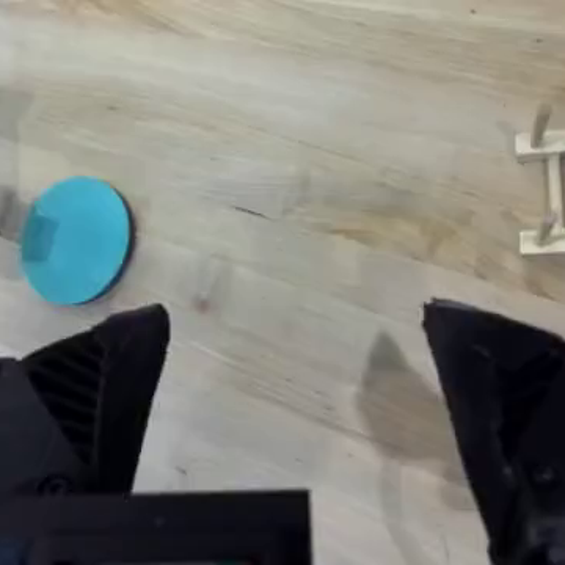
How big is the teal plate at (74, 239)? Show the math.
True span: about 11.7 cm
Opposite edges: (77, 176), (77, 305)
Span in the image = 305 - 176 = 129 px
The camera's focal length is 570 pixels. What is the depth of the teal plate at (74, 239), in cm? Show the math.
Distance from the camera = focal length * true span / span in the image = 570 * 11.7 / 129 = 51.7 cm
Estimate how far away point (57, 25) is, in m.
0.564
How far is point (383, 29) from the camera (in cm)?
45.2
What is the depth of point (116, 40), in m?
0.537
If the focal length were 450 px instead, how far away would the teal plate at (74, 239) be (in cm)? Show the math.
Distance from the camera = focal length * true span / span in the image = 450 * 11.7 / 129 = 40.8 cm
